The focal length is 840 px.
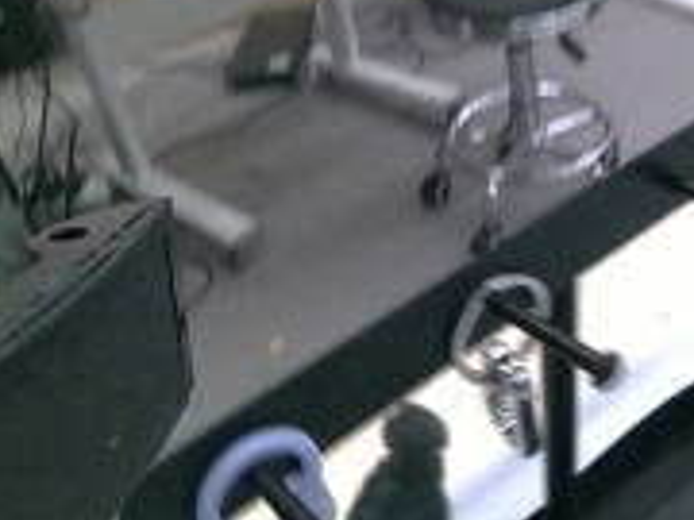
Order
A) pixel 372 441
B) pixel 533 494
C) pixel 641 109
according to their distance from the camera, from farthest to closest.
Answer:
pixel 641 109, pixel 372 441, pixel 533 494

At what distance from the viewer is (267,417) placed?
0.178 meters

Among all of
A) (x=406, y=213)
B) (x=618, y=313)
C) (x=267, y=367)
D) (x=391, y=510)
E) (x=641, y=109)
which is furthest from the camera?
(x=641, y=109)

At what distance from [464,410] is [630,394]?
83 millimetres

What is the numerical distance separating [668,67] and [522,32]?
0.836 meters

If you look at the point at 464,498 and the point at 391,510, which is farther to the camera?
the point at 464,498

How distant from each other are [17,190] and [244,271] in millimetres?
399

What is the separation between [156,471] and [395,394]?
2.10 inches

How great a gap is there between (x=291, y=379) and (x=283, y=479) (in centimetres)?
2.3

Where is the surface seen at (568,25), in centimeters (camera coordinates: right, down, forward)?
(34.3, -36.5, 124.0)

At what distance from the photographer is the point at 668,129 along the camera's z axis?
1.693m

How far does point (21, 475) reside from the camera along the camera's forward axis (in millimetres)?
67

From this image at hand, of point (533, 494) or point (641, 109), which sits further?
point (641, 109)

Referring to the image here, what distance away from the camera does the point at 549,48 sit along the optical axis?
6.869ft

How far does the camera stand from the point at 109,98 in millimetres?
1681

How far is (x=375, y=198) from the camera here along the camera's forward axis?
171.9 centimetres

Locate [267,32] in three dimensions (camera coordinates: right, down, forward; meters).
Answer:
(-0.212, -0.633, 2.346)

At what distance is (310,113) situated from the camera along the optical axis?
205.7 cm

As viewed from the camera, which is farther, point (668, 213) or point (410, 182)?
point (410, 182)

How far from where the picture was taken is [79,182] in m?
1.895

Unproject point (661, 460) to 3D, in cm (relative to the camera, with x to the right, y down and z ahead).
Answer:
(13.8, 8.8, 35.6)

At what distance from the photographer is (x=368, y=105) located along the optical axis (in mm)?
2027

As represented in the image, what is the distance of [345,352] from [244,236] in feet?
4.719
